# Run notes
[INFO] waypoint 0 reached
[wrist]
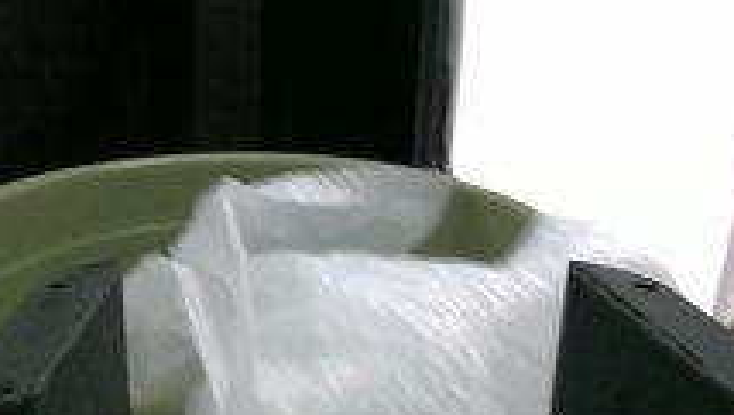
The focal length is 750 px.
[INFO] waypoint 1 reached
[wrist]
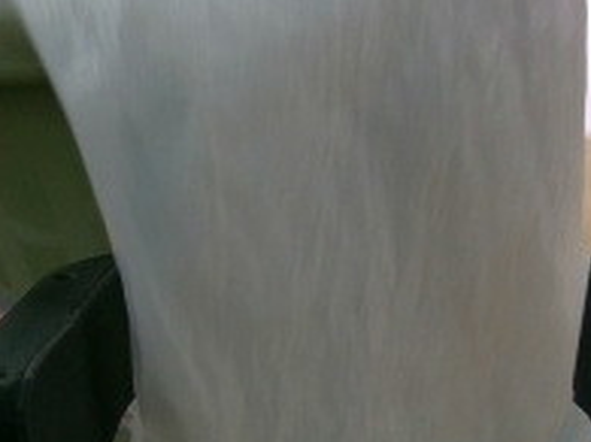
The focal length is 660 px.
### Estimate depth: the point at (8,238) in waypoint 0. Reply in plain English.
The picture puts the point at (8,238) in waypoint 0 at a depth of 0.27 m.

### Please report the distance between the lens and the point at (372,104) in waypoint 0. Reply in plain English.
The distance from the camera to the point at (372,104) in waypoint 0 is 1.64 m.

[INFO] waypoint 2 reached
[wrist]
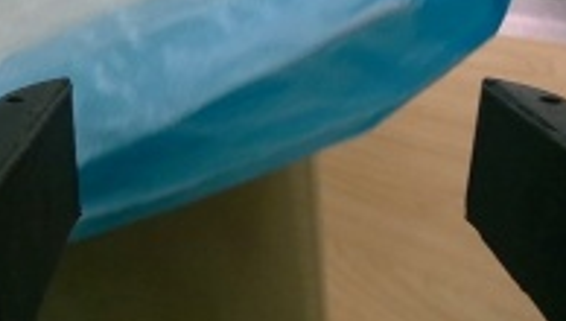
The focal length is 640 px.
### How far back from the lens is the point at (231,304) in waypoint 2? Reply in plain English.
Seen from the camera, the point at (231,304) in waypoint 2 lies at a depth of 0.20 m.

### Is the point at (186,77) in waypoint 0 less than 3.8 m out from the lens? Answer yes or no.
yes

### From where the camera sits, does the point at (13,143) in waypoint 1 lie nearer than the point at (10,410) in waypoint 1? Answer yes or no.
no

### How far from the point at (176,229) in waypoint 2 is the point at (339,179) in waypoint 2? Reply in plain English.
Measured point to point, the point at (339,179) in waypoint 2 and the point at (176,229) in waypoint 2 are 0.24 m apart.

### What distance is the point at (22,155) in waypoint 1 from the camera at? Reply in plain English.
Measured from the camera, the point at (22,155) in waypoint 1 is 0.14 m away.

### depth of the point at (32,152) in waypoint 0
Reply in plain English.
The point at (32,152) in waypoint 0 is at a depth of 1.32 m.

